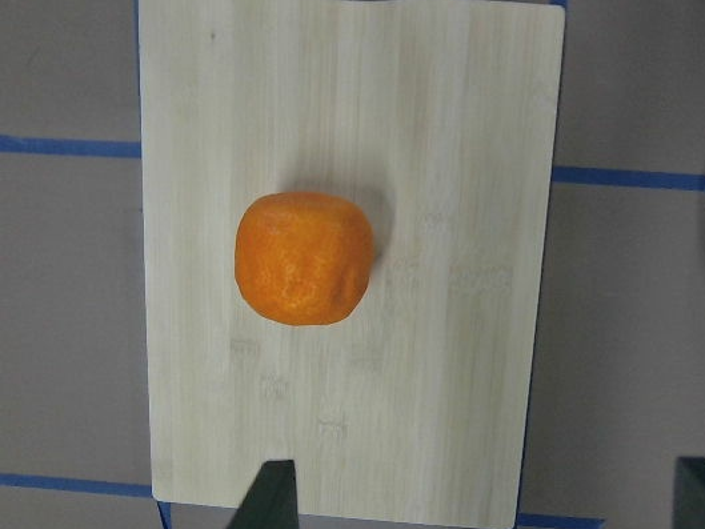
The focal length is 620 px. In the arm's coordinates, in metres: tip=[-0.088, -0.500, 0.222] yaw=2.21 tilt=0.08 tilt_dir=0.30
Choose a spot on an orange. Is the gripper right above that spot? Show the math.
Orange: pixel (304, 260)
Going straight down, the gripper lands at: (462, 281)
Error right in the image ≈ -0.081 m
Error up in the image ≈ 0.029 m
Image right, in the arm's axes = (cos(yaw), sin(yaw)) = (cos(2.21), sin(2.21)) = (-0.597, 0.803)
Image up, in the arm's axes = (-sin(yaw), cos(yaw)) = (-0.803, -0.597)
Move = error right × image right + error up × image up = -0.081 × (-0.597, 0.803) + 0.029 × (-0.803, -0.597) = (0.025, -0.082) m
Target = tip + move = (-0.088, -0.500) + (0.025, -0.082) = (-0.063, -0.582) m
Distance to move = √(0.025² + (-0.082)²) = 0.086 m
Lined up (within 0.02 m)? 0.086 ≥ 0.02, so no
